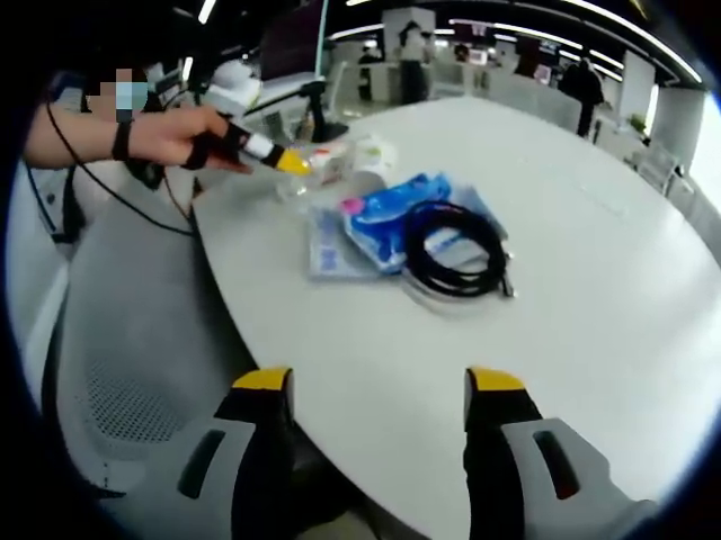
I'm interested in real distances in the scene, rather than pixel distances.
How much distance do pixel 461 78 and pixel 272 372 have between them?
322.5 centimetres

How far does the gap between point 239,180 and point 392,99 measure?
12.414ft

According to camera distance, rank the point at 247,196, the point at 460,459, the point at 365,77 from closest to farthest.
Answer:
the point at 460,459
the point at 247,196
the point at 365,77

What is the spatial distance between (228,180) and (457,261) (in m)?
0.48

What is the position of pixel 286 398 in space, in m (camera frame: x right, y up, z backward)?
(-0.034, -0.055, -0.081)

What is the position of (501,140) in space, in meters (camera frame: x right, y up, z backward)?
(0.320, 0.302, -0.464)

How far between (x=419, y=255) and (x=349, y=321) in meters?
0.09

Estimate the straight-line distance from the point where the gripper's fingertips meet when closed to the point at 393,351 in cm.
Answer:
5.7

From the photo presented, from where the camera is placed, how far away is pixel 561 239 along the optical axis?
0.24 m

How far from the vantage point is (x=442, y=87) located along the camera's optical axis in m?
2.32

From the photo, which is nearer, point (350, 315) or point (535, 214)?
point (350, 315)

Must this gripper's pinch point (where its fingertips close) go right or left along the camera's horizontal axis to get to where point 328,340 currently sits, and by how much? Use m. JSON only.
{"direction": "left", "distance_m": 0.048}

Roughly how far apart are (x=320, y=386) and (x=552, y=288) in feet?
0.81

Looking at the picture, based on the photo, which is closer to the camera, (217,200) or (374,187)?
(374,187)

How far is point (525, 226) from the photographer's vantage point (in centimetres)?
26.3

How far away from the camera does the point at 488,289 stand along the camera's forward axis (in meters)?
0.19

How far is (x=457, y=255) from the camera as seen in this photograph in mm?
230

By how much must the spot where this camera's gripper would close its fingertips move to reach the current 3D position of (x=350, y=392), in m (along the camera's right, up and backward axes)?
(-0.027, -0.043, -0.035)

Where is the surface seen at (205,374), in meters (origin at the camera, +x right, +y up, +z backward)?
(-0.170, -0.114, -0.181)

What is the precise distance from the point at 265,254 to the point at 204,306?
103mm

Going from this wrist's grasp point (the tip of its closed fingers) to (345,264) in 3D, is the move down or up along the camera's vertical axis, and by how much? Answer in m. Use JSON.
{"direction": "up", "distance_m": 0.054}

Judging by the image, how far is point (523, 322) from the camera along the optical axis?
7.23 inches

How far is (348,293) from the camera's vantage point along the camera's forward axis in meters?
0.22

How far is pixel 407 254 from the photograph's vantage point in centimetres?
22.1

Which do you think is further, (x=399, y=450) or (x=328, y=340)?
(x=328, y=340)

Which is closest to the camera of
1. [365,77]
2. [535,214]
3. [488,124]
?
[535,214]

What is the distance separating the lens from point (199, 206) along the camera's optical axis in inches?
14.75
